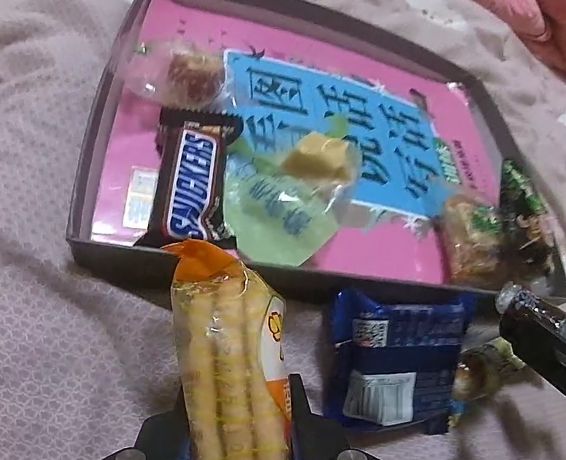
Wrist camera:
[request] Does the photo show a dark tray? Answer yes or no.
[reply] yes
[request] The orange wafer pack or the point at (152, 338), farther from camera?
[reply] From the camera's viewpoint, the farther of the orange wafer pack and the point at (152, 338) is the point at (152, 338).
